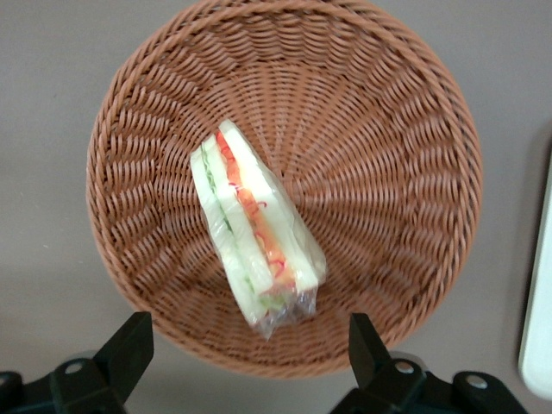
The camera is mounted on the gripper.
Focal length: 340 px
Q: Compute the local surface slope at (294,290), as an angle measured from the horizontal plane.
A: 9°
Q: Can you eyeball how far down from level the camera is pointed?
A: 80°
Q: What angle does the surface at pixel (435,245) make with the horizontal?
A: 60°
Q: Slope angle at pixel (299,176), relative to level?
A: 1°
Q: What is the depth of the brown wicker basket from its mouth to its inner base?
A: 4.5cm
